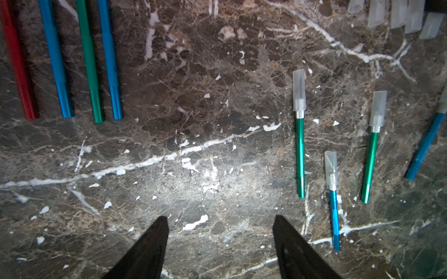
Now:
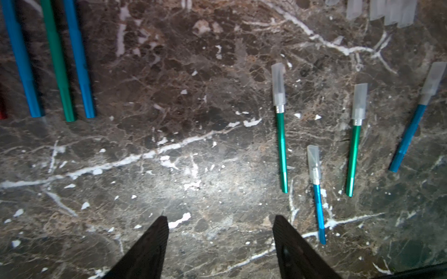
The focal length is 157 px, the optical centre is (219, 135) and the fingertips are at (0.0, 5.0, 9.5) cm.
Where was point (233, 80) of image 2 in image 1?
[255, 85]
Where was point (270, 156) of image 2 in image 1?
[288, 161]
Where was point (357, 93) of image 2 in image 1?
[376, 100]
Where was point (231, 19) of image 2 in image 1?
[255, 25]
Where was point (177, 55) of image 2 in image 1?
[202, 60]
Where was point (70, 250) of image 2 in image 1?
[91, 248]
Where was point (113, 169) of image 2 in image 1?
[136, 170]
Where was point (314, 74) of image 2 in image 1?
[334, 80]
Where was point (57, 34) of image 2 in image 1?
[90, 38]
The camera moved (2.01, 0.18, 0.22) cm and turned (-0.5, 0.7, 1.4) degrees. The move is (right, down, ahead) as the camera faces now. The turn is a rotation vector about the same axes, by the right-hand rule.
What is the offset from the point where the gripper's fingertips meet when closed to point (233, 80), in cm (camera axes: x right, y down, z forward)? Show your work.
In image 1: (255, 85)
Lens distortion: small
Without the rotation = (255, 85) rotated by (0.5, -0.7, -1.4) degrees = (252, 83)
Parallax in x = 252 - 233 = 19 px
Pixels from centre = 252 - 219 = 33 px
Depth = (focal length · move right - pixels from centre · move ahead) / parallax = (157 · 2.01 - 33 · 0.22) / 19 = (315.57 - 7.26) / 19 = 308.31 / 19 = 16.2 cm
Right of the camera ≈ 1.5 cm
Down from the camera ≈ -5.3 cm
Offset = (right, down, depth) - fingertips = (1.5, -5.3, 16.2) - (0.0, 5.0, 9.5) = (1.5, -10.3, 6.7) cm
Would the fingertips close on that exact spot? no
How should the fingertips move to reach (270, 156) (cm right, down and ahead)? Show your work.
In image 1: (288, 161)
Lens distortion: small
Without the rotation = (288, 161) rotated by (0.5, -0.7, -1.4) degrees = (286, 158)
Parallax in x = 286 - 270 = 16 px
Pixels from centre = 286 - 219 = 67 px
Depth = (focal length · move right - pixels from centre · move ahead) / parallax = (157 · 2.01 - 67 · 0.22) / 16 = (315.57 - 14.74) / 16 = 300.83 / 16 = 18.8 cm
Right of the camera = (x - centre x) · depth / focal length = (270 - 219) · 18.8 / 157 = 6.1 cm
Down from the camera = (y - centre y) · depth / focal length = (156 - 135) · 18.8 / 157 = 2.5 cm
Offset = (right, down, depth) - fingertips = (6.1, 2.5, 18.8) - (0.0, 5.0, 9.5) = (6.1, -2.5, 9.3) cm
Would the fingertips close on that exact spot? no
